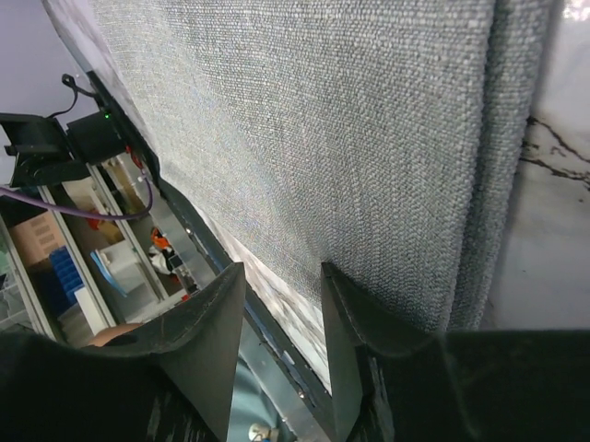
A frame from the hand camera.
What's the left-right separation from the fingertips to the cloth seen at (347, 133)? Roughly is fine.
=> 19 mm to the right
